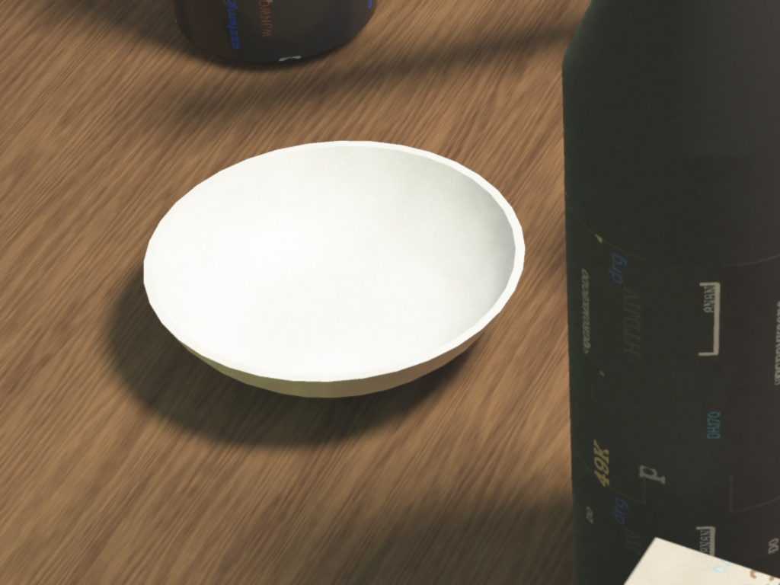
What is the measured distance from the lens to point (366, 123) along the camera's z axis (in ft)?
3.408

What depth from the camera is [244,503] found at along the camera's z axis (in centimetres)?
88.6

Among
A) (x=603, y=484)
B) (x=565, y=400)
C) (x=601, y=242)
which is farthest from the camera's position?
(x=565, y=400)

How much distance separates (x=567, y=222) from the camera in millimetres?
758

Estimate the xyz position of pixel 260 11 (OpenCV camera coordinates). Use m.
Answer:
(-0.048, -0.105, 1.048)

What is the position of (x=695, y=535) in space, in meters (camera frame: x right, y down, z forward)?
(0.086, 0.068, 0.789)

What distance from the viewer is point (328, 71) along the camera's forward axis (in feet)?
3.497

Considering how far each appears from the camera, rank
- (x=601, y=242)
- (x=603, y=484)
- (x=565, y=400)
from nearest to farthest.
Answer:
(x=601, y=242)
(x=603, y=484)
(x=565, y=400)

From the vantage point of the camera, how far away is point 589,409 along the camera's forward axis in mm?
784

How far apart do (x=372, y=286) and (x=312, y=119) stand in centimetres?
10.6

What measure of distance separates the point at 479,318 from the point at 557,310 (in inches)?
1.47

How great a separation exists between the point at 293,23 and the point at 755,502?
1.123 ft

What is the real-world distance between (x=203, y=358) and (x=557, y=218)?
0.513 ft

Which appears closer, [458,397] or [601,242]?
[601,242]

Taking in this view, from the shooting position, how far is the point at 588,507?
810 mm

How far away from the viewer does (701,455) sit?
76.9cm

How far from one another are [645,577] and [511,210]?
8.35 inches

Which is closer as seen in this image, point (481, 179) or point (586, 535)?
point (586, 535)

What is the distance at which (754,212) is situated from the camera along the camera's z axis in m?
0.717

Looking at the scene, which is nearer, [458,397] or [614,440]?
[614,440]

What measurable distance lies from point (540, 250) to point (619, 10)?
0.274 metres

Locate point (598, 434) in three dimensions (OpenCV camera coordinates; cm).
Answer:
(5.8, 4.0, 78.6)

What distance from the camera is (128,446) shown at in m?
0.909
